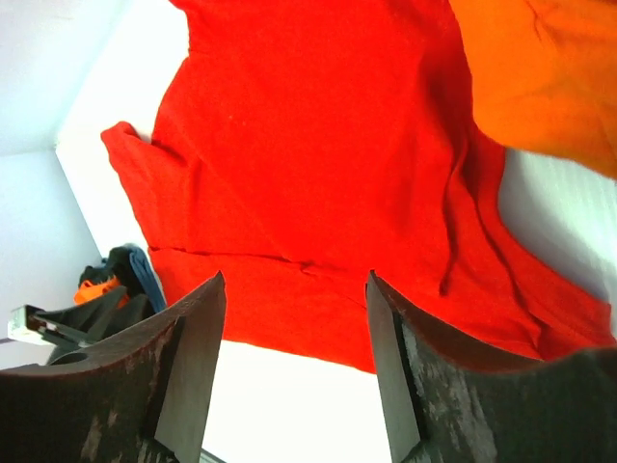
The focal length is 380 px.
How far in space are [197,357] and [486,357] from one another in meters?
0.078

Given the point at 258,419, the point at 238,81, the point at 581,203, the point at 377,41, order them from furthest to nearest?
the point at 258,419, the point at 238,81, the point at 377,41, the point at 581,203

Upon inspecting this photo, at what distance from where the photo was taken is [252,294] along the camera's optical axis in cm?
45.4

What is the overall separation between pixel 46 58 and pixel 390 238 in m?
0.495

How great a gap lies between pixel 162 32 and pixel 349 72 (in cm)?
25.0

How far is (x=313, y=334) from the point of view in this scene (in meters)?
0.400

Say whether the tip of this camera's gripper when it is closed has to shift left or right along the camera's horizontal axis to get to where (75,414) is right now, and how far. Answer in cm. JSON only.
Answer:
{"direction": "left", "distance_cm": 2.8}

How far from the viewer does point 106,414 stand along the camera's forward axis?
0.202ft

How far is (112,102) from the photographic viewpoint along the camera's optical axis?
1.753 feet

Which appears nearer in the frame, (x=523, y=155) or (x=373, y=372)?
(x=523, y=155)

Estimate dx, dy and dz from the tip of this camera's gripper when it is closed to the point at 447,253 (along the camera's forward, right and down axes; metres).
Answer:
(0.109, 0.099, -0.006)

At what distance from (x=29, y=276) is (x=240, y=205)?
0.654 meters

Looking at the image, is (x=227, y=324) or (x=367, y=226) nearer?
(x=367, y=226)

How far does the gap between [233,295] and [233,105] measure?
0.237m

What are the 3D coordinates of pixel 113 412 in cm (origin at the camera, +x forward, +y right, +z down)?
(6.3, -3.4, 3.0)

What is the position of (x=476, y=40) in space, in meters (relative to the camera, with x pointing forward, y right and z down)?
(0.127, 0.056, -0.065)

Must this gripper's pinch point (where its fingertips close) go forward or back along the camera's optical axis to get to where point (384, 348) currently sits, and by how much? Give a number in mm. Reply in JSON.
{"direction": "back", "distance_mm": 35}

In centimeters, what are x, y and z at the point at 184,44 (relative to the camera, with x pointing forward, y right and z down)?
(38.2, -12.9, -19.2)

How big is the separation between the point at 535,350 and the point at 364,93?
0.203 meters

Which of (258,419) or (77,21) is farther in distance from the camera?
(258,419)

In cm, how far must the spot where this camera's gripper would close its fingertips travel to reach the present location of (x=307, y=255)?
21.2

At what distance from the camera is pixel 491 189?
0.225 metres

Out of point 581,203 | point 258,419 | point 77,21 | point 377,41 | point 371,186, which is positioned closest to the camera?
point 581,203

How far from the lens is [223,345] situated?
0.561 m

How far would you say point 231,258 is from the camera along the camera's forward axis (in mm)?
455

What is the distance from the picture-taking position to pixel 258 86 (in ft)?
1.079

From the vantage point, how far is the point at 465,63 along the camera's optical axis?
0.698 ft
